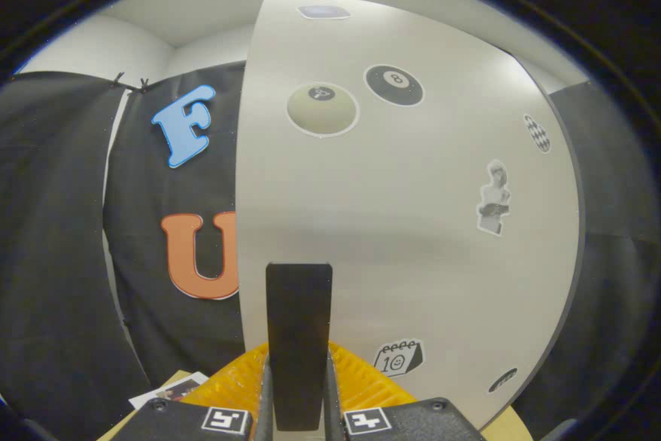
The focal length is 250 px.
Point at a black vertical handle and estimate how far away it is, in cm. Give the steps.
Position in the image: (297, 282)
Edges: (269, 347), (327, 347)
Apparent size = 327 - 269 = 58 px
Real size ≈ 2.9 cm
Distance = focal length × real size / apparent size = 250 × 2.9 / 58 = 12.5 cm
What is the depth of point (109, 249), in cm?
74.8
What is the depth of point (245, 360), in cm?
12.0
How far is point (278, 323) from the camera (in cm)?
11.7
